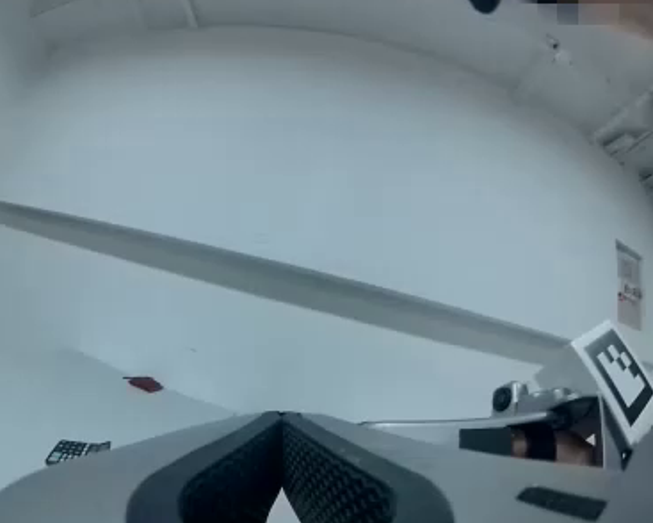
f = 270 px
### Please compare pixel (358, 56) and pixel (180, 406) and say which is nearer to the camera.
pixel (180, 406)

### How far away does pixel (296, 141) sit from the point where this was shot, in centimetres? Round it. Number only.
109

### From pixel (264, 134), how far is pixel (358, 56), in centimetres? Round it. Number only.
61

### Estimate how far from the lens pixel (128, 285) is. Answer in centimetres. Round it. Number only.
104

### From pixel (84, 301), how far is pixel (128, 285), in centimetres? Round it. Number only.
29

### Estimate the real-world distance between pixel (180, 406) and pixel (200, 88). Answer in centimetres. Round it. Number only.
150

